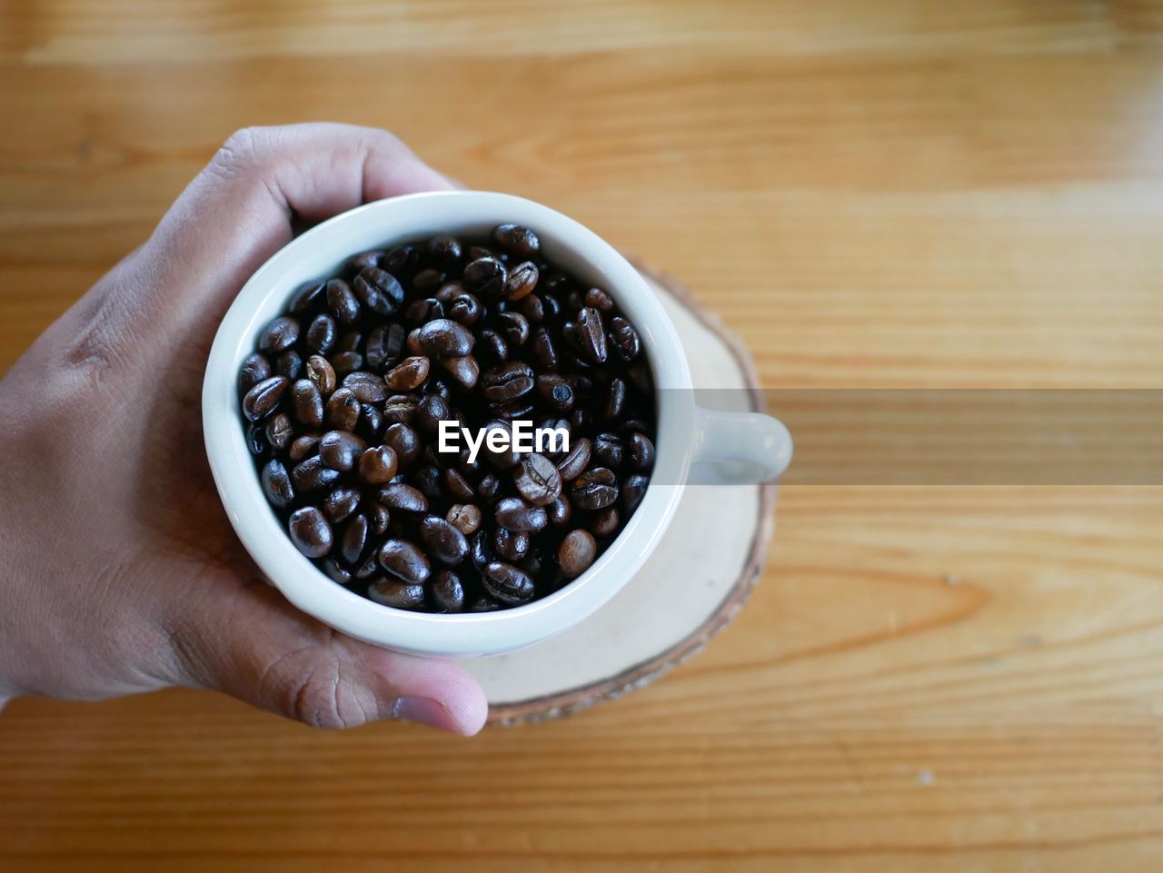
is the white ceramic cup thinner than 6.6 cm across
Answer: No.
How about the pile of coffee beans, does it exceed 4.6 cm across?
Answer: Yes.
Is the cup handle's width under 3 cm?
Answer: Yes.
